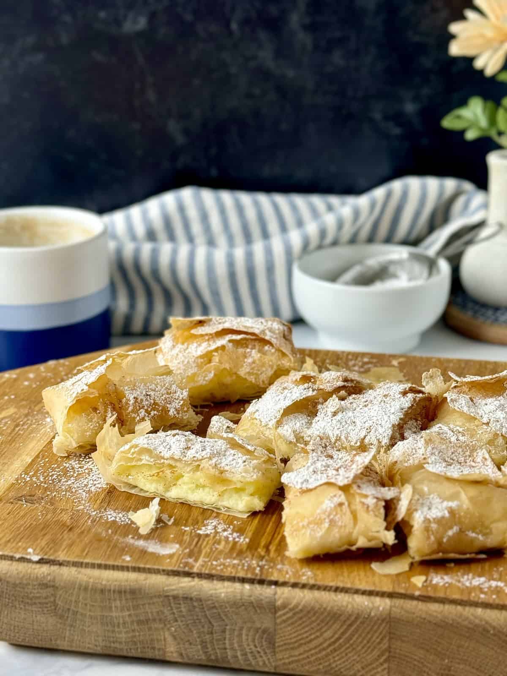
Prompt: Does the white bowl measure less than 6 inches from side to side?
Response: yes

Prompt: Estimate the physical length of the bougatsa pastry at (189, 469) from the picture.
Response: I'd say 3.8 inches.

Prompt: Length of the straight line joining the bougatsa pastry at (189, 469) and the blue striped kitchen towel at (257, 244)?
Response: About 15.7 inches, straight-line.

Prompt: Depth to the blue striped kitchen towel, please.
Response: It's about 42.3 inches away.

